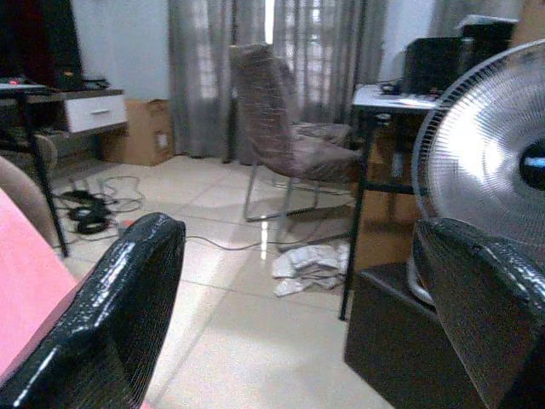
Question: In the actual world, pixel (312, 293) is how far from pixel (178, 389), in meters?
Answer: 0.543m.

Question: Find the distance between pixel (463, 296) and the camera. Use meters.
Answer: 0.078m.

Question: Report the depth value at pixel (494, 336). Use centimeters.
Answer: 6.9cm.

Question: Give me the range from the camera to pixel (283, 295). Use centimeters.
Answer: 122.7cm.

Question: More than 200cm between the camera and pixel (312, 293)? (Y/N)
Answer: N.

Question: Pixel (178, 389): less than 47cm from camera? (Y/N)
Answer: N.

